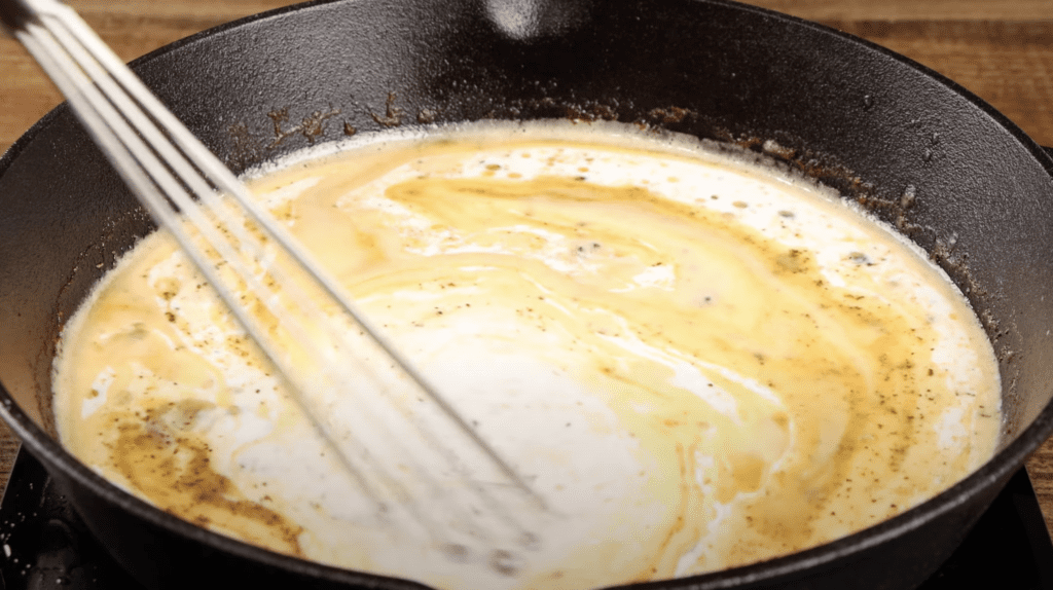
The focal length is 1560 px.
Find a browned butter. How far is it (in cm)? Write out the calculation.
Location: (560, 358)
Edge pixels: (61, 358), (990, 358)
Span in pixels = 990 - 61 = 929 px
Physical span ≈ 22.5 cm
Distance from the camera = focal length × physical span / span in pixels = 1560 × 22.5 / 929 = 37.8 cm
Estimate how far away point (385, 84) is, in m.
0.443
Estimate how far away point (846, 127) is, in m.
0.421
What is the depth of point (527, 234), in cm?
41.6
